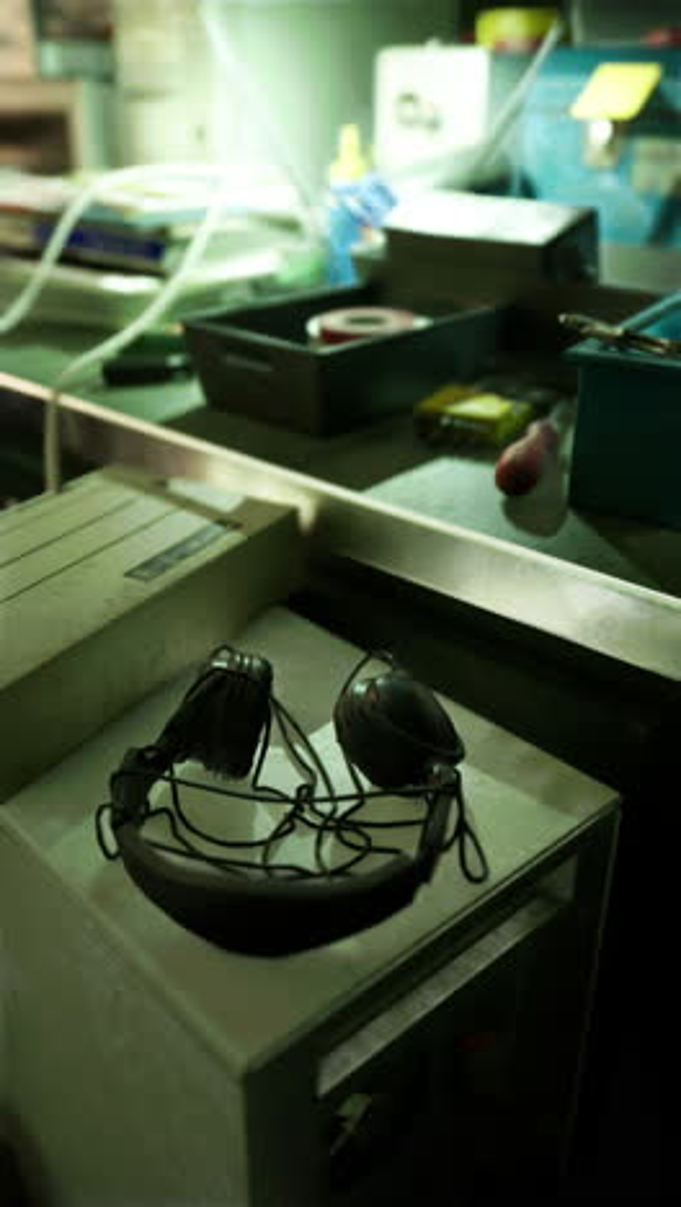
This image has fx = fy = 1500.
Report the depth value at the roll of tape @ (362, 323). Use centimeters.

roughly 116.0 cm

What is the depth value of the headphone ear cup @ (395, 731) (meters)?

roughly 0.855 m

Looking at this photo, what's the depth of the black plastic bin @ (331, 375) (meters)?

roughly 1.061 m

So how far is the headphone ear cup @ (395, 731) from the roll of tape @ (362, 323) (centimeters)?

roughly 42.0 cm

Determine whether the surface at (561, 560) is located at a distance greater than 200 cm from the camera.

nope

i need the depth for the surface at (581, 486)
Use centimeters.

roughly 97.9 cm

